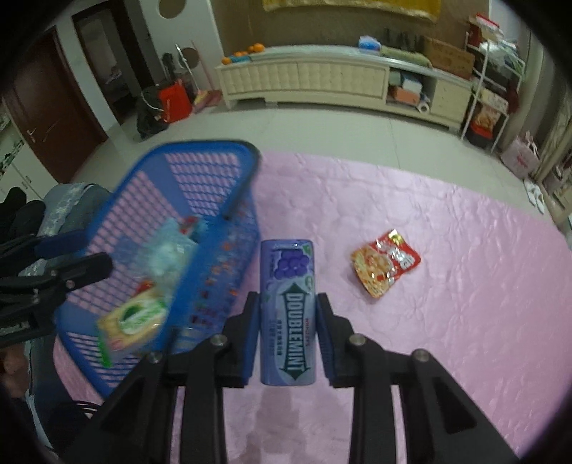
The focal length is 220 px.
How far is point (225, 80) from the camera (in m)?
1.148
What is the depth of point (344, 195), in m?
0.304
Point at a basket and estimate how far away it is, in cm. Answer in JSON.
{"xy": [215, 171], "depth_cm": 23.1}
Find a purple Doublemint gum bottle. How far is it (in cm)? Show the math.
Position in the image: (288, 286)
Opposite edges: (260, 312), (315, 312)
Size in pixels = 315 - 260 = 55 px
Actual size ~ 2.7 cm
Depth = focal length * actual size / size in pixels = 220 * 2.7 / 55 = 10.8 cm
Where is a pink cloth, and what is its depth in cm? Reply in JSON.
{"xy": [447, 321], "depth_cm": 19.7}
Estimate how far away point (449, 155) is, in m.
0.927
